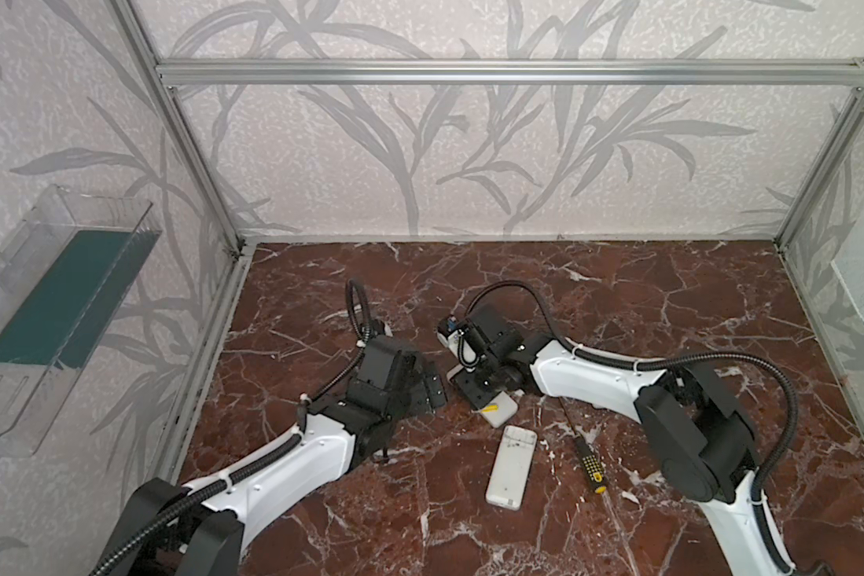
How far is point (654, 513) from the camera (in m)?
0.880
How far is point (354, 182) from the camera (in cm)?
118.3
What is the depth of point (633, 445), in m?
0.949
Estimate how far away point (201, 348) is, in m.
1.136
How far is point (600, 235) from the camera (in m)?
1.282
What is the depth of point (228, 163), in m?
1.134
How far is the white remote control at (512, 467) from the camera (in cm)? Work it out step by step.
Endpoints: (501, 507), (523, 427)
Real size ≈ 13.2 cm
Apparent size = sqrt((523 - 501)^2 + (507 - 427)^2) = 83 px
Focal length ≈ 580 px
Depth = focal length * real size / apparent size = 580 * 13.2 / 83 = 92.2 cm
